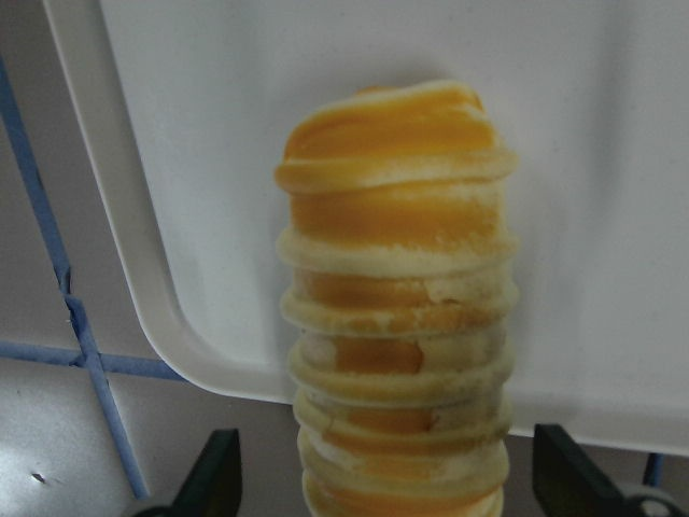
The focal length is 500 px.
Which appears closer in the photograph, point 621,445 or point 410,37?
point 410,37

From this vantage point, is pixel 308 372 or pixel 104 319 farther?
pixel 104 319

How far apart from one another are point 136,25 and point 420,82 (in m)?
0.095

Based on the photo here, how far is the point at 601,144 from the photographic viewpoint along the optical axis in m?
0.138

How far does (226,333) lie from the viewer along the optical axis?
0.671 feet

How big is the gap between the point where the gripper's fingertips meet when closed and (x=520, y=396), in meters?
0.051

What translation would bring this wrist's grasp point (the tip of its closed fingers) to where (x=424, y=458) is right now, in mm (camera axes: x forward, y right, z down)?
(-31, 8, -6)

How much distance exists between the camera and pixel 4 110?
0.196 meters

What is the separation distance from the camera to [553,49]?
5.18 inches

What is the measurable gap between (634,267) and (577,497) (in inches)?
2.71

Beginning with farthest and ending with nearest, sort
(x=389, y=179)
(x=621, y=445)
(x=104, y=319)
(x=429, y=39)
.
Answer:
(x=104, y=319) → (x=621, y=445) → (x=429, y=39) → (x=389, y=179)

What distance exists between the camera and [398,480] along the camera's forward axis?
131 millimetres

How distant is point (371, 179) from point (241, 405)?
0.144 metres

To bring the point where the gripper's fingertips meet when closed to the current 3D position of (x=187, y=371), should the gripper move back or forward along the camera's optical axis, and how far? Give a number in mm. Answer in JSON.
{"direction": "forward", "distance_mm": 45}

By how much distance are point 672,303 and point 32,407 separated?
304 mm

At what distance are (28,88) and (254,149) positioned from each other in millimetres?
96

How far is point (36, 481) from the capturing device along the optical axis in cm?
30.7

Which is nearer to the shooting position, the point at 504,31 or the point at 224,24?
the point at 504,31

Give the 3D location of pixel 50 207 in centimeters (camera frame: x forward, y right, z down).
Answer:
(20.9, -12.4, -2.2)

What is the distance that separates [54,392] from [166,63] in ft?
0.625

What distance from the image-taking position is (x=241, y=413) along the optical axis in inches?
8.84

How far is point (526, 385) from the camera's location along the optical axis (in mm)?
172

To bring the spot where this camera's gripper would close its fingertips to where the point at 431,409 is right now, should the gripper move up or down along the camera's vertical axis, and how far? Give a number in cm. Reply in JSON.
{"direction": "up", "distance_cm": 1.9}

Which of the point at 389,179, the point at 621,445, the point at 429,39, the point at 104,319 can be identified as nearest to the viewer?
the point at 389,179

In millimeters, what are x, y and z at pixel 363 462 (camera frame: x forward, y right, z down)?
(133, 5, 54)

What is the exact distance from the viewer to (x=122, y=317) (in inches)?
8.79

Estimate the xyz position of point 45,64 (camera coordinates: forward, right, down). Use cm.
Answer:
(18.1, -10.9, -7.1)
